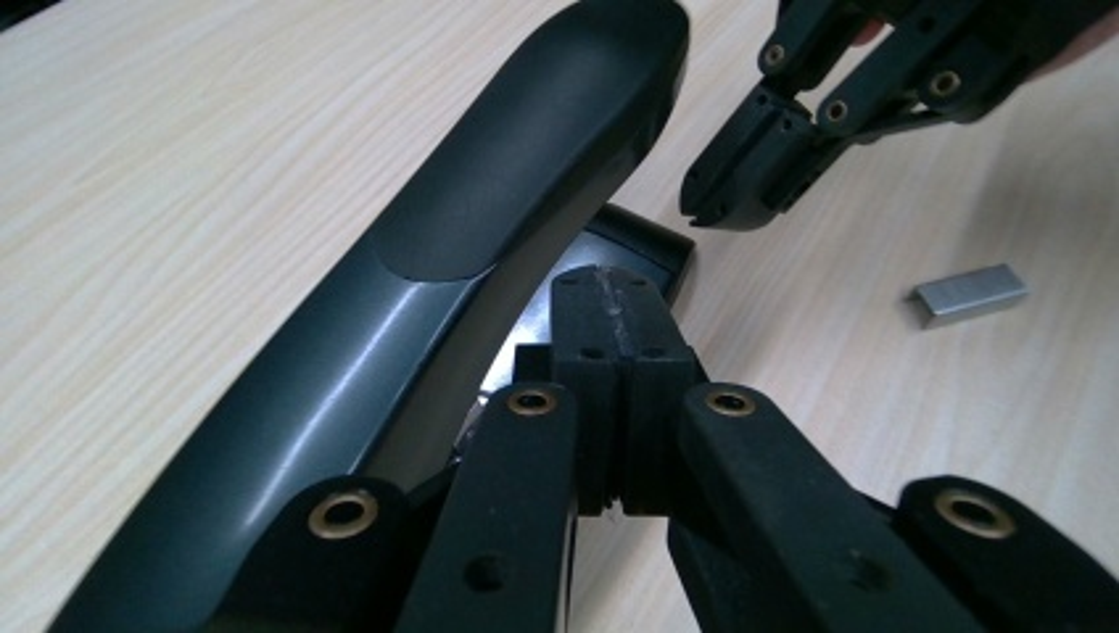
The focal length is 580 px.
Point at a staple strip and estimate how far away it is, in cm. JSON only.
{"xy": [972, 294], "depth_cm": 19.2}
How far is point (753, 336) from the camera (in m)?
0.200
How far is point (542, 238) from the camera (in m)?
0.116
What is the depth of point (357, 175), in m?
0.256
